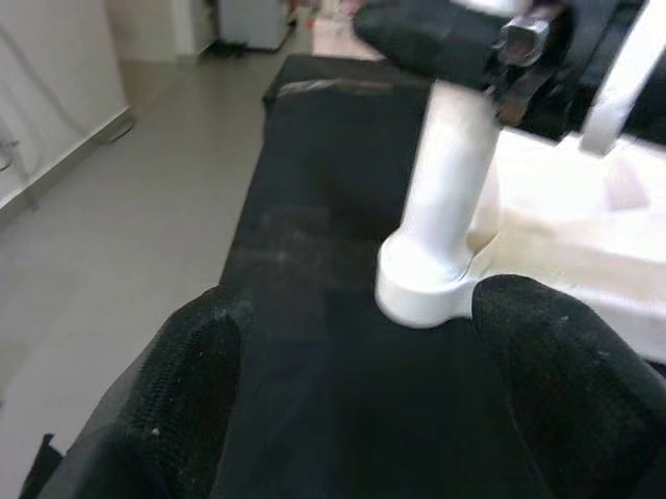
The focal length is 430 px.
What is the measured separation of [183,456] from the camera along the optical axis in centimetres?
6.4

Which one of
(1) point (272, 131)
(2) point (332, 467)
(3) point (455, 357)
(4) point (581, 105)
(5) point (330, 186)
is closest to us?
(4) point (581, 105)

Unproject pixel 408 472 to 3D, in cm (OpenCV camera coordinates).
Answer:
(3.6, 11.0, 20.9)

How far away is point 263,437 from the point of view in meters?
0.218

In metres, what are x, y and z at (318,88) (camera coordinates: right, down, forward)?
(-0.025, -0.251, 0.659)

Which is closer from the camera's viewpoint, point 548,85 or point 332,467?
point 548,85

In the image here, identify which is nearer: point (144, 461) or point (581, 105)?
point (144, 461)

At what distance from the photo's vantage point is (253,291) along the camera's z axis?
0.983 ft

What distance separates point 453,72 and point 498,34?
24 mm

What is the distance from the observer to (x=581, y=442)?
6.6cm

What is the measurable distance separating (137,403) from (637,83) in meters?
0.174

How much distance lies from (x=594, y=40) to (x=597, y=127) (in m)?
0.030

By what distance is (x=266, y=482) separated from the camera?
0.202 metres

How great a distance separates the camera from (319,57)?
82.4 centimetres

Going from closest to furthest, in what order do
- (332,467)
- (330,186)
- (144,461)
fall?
(144,461) → (332,467) → (330,186)

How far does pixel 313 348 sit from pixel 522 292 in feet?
0.628

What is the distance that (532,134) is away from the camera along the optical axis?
191mm

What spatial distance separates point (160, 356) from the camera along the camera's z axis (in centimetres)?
6.9

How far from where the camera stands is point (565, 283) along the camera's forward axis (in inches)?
11.14

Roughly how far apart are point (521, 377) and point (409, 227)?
0.198 meters

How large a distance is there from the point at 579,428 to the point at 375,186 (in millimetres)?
369

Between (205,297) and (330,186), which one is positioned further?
(330,186)

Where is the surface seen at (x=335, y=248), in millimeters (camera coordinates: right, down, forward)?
(0, -1, 342)
